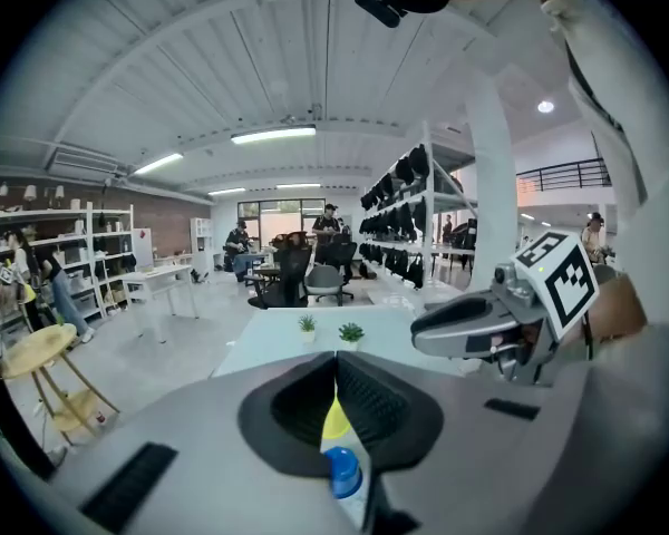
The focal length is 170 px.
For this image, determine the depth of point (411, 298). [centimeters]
135.4 cm

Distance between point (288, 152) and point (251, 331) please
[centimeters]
370.7 cm

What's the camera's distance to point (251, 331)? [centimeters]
56.6 cm

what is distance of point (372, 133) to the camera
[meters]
2.154 m

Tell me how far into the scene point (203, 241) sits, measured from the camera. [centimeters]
459.8 cm

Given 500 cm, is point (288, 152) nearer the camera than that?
yep

